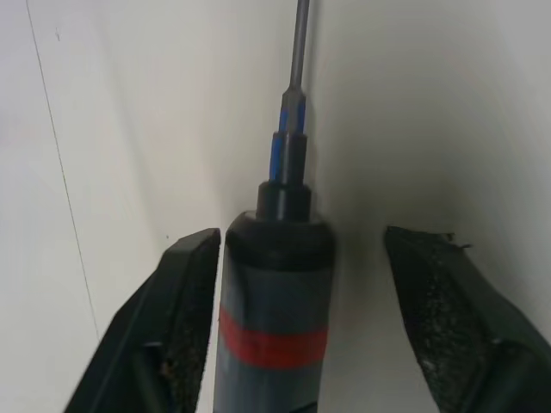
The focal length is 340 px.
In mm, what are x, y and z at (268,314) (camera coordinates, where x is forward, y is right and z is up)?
(88, -2, -27)

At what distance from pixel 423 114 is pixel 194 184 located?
0.09 m

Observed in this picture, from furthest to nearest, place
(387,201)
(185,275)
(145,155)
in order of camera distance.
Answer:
(145,155)
(387,201)
(185,275)

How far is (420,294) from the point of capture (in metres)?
0.08

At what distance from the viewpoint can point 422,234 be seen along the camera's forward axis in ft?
0.29

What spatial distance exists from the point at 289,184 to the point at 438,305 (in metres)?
0.05

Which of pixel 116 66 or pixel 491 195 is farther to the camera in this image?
pixel 116 66

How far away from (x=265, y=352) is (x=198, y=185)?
0.229 feet

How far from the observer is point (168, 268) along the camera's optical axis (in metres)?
0.08

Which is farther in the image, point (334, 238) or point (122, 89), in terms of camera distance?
point (122, 89)

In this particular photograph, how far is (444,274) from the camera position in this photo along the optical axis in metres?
0.07

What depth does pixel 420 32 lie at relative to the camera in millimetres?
89

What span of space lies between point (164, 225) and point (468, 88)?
0.402 feet

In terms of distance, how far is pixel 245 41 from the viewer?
0.11 metres

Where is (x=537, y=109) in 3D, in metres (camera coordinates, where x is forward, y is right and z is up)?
(0.081, 0.063, 0.024)

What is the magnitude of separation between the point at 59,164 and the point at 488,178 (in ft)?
0.67

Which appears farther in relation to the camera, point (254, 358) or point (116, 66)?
point (116, 66)

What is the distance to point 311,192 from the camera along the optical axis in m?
0.10

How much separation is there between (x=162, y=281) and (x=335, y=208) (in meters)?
0.05

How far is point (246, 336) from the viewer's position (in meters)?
0.09

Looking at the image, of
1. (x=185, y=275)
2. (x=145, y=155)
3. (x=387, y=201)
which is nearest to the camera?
(x=185, y=275)

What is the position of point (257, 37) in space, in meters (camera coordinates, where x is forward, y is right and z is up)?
(0.109, -0.006, 0.055)

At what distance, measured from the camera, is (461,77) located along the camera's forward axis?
0.09 metres
